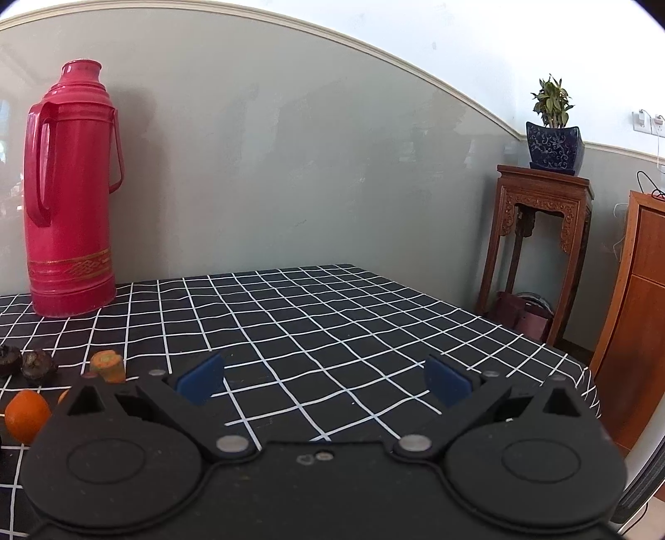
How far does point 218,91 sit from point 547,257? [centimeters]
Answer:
Around 124.1 centimeters.
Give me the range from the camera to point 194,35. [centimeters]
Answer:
Around 39.9 centimeters.
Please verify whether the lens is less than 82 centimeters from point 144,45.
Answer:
Yes.
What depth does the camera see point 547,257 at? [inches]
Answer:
Around 39.7 inches.
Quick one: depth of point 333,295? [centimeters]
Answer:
Around 49.6 centimeters.
